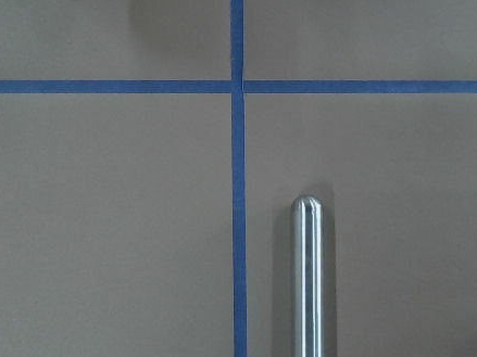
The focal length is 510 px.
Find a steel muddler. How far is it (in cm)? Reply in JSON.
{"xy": [308, 317], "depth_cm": 37.5}
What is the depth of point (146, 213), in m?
0.381
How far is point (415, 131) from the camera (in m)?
0.395
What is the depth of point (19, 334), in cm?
37.4
